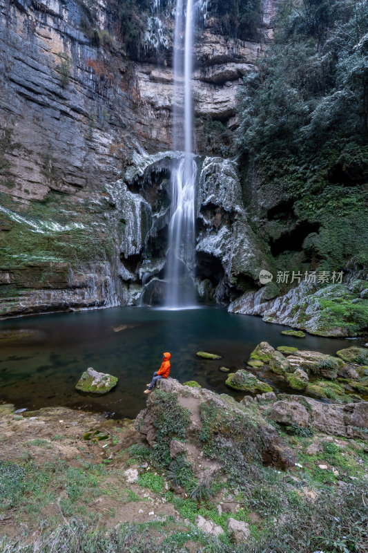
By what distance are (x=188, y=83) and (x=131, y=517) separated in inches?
1485

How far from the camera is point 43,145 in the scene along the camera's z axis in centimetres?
1991

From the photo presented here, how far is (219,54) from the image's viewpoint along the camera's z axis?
28703 millimetres

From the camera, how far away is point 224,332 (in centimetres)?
1222

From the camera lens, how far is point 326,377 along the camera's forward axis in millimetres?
6516

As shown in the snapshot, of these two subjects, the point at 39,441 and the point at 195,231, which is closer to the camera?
the point at 39,441

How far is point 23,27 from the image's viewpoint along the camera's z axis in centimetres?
1984

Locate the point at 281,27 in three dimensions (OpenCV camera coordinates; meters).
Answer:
(9.36, -23.93, 22.84)

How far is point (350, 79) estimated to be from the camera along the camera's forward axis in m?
14.5

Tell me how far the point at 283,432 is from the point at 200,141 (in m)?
31.6

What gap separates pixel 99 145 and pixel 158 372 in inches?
980

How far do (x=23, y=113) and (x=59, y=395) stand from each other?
911 inches

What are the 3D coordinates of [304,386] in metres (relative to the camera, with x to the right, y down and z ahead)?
(2.98, 2.74, 5.90)

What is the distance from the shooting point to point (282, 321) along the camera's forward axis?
44.5 feet

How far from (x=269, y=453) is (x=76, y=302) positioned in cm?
1707

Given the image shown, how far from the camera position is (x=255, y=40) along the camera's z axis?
96.2 ft

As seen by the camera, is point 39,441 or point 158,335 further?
point 158,335

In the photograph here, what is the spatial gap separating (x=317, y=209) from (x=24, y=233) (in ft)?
65.8

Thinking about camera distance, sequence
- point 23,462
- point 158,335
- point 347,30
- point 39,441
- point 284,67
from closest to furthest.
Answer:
1. point 23,462
2. point 39,441
3. point 158,335
4. point 347,30
5. point 284,67

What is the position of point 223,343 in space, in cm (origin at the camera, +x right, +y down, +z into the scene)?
(167, 286, 1010)

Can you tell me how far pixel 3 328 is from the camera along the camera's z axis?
12.2 meters

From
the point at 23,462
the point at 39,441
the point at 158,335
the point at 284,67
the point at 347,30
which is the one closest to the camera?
the point at 23,462

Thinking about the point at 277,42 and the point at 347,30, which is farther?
the point at 277,42
